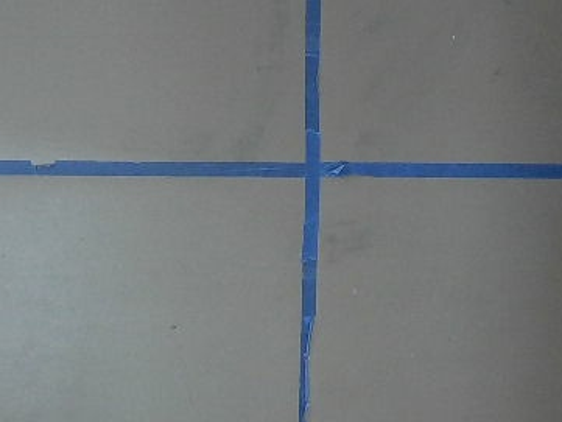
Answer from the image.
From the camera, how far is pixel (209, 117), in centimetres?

I'd estimate 48.0 centimetres.

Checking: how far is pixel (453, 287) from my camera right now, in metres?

Its depth is about 0.499 metres.

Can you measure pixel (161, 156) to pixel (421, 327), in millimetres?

The distance is about 212 millimetres.

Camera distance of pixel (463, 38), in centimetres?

48.3 centimetres, roughly.

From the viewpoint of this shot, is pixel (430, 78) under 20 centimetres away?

No.

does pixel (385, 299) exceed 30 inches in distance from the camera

No.

